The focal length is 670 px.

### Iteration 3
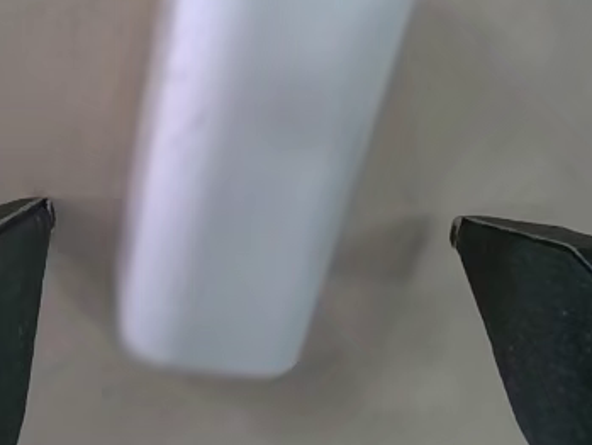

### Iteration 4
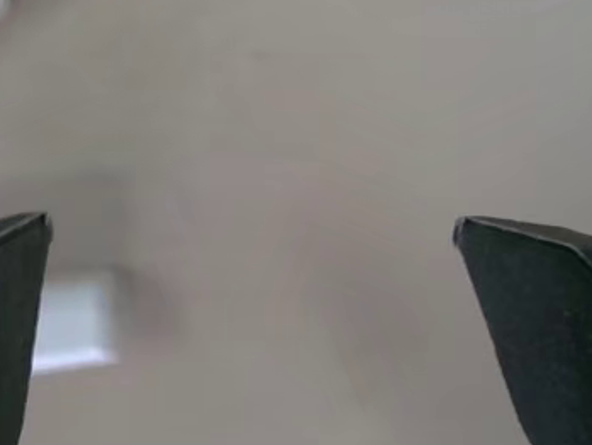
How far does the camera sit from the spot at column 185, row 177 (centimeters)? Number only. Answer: 21.2
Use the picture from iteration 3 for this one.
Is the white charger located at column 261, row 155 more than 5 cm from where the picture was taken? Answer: Yes.
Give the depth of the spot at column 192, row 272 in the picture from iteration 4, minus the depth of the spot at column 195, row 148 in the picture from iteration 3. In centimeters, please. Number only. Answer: 12.7
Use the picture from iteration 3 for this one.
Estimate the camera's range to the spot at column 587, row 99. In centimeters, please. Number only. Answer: 11.5
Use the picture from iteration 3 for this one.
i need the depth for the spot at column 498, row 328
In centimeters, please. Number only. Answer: 9.6
